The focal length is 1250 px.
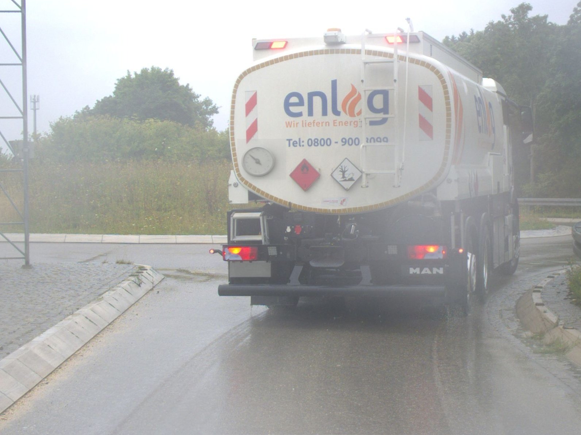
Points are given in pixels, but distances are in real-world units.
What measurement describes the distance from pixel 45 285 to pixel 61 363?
17.9 ft

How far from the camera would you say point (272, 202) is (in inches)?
512

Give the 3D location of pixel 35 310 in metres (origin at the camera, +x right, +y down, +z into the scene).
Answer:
(-2.65, 0.97, 13.02)

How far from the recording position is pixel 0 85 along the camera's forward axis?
17.7 metres

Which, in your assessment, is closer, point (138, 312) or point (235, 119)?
point (235, 119)

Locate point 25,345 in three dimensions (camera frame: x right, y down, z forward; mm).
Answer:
(-2186, 1054, 10323)

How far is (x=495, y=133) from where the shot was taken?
40.7 ft

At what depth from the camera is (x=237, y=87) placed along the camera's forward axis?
1314 cm

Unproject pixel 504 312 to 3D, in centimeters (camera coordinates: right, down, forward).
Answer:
(212, 93, 1238)

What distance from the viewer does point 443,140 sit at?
12.5 m

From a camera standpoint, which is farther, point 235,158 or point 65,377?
point 235,158

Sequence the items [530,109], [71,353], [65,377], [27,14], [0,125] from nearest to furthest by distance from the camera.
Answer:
1. [65,377]
2. [71,353]
3. [530,109]
4. [0,125]
5. [27,14]

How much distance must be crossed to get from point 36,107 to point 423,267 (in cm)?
775

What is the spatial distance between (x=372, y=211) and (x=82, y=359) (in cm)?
353

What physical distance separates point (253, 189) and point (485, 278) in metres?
2.58

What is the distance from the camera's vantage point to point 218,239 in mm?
12962

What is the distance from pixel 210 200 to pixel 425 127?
7.66 ft

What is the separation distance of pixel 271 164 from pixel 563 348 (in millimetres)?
3490

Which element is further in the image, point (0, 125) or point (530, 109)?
point (0, 125)

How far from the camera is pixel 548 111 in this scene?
12289 mm

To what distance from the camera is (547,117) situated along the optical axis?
12385mm

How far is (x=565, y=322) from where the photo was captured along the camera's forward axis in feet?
40.7

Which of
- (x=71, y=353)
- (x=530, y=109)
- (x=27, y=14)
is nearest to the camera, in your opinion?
(x=71, y=353)
